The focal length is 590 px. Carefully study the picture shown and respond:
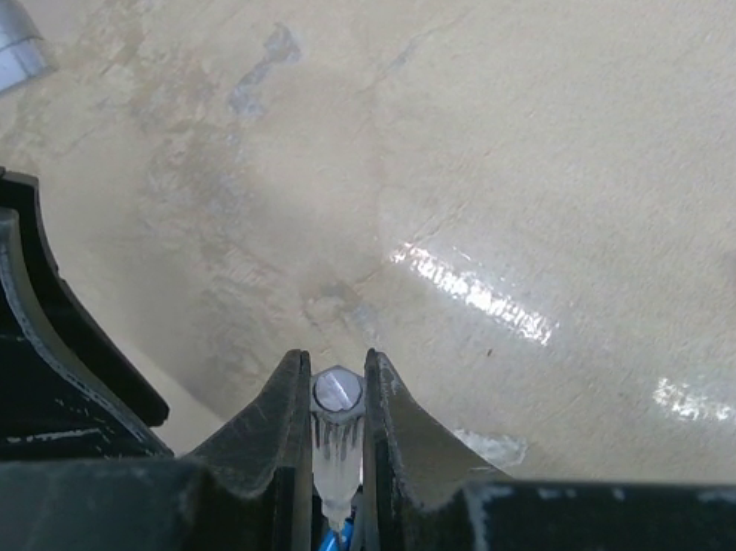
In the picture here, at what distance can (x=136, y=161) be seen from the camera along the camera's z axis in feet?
1.212

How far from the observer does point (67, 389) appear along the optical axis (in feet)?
0.643

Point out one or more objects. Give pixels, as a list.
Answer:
- clear-handled screwdriver [336, 419]

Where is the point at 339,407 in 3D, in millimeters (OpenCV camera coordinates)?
(-6, 30, 132)

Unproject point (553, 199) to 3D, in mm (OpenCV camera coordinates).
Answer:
(74, -30, 238)

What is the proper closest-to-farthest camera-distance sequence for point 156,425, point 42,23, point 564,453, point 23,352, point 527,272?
point 23,352, point 564,453, point 527,272, point 156,425, point 42,23

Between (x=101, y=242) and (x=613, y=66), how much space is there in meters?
0.302

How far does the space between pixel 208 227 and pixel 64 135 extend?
0.583 ft

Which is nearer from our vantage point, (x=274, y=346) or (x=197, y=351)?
(x=274, y=346)

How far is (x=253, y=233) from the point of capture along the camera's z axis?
1.008 ft

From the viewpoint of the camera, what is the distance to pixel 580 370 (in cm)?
21.6

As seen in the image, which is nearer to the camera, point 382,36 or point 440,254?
point 440,254

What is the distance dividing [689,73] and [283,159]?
0.614 feet

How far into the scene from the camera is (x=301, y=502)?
3.58 inches

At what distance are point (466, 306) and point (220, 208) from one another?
0.507 ft

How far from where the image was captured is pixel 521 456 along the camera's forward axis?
218mm

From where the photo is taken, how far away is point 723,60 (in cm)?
22.2

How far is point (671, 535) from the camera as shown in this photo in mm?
32
